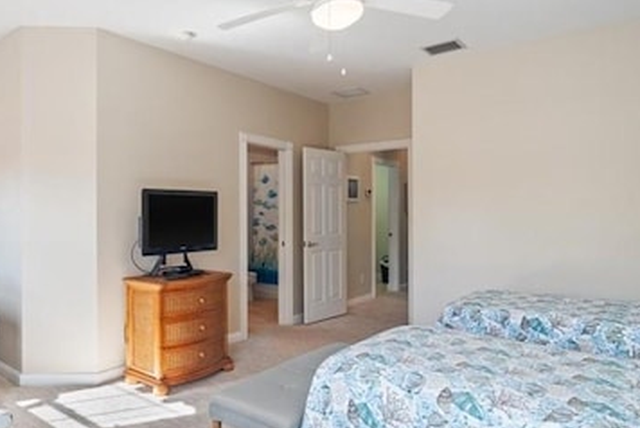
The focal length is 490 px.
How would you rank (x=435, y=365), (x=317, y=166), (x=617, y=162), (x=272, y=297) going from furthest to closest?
(x=272, y=297), (x=317, y=166), (x=617, y=162), (x=435, y=365)

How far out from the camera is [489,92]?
4576 millimetres

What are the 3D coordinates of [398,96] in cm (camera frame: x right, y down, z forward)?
(81, -133, 587)

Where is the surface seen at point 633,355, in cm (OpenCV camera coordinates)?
(158, 74, 294)

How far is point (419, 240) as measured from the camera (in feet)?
15.9

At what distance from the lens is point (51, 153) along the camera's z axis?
3.35m

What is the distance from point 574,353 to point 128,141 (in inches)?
124

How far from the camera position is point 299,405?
7.36 ft

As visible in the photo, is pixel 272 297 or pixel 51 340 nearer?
pixel 51 340

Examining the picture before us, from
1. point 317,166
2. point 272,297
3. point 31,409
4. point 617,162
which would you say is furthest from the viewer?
point 272,297

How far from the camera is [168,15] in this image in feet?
10.9

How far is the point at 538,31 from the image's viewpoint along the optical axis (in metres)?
4.20

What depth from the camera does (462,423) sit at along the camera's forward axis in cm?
187

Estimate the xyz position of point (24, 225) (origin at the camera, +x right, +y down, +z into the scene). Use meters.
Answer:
(-2.21, 0.08, 3.30)

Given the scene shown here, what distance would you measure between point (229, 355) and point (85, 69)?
266cm

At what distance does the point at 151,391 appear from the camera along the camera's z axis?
3376 mm

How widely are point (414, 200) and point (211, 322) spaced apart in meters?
2.26

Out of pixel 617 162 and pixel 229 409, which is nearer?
pixel 229 409

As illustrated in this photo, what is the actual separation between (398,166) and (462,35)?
478 centimetres

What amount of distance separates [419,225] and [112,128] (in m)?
2.89

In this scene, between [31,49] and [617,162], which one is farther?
[617,162]

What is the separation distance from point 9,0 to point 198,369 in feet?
9.53

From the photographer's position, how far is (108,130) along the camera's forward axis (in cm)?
354
